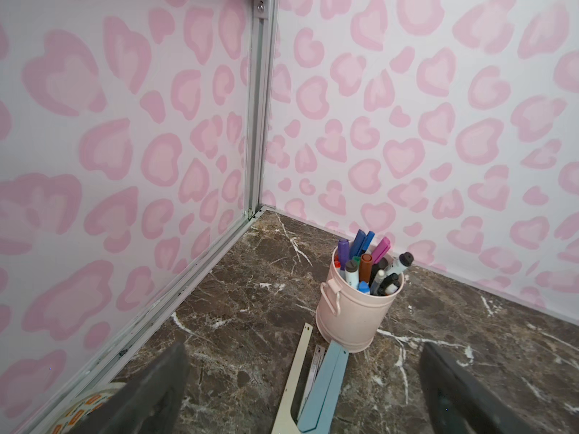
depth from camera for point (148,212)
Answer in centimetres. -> It's roughly 35.0 centimetres from the lens.
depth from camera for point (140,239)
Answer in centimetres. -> It's roughly 35.4 centimetres from the lens.
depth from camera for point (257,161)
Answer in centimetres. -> It's roughly 54.9 centimetres from the lens.
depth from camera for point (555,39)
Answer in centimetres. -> It's roughly 31.3 centimetres from the lens.
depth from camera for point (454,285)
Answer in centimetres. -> It's roughly 46.5 centimetres from the lens.
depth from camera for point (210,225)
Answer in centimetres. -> It's roughly 50.1 centimetres from the lens.
